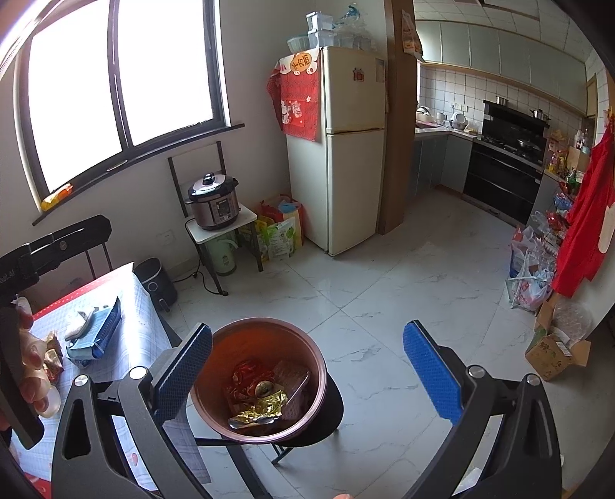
Depth-wise, how much farther is pixel (475,191) than pixel (251,62)? 1.06 m
Find which of pixel (328,320) and pixel (411,221) lies farther from the camera. pixel (411,221)
At what distance from the camera does pixel (175,313) appear? 1.34 m
How far are pixel (251,62) and pixel (475,191) from each other? 2.66 m
At what distance from the camera does pixel (187,151) appear? 1.25 m
How far away does pixel (258,251) sit from the point where this was shot? 1.53 m
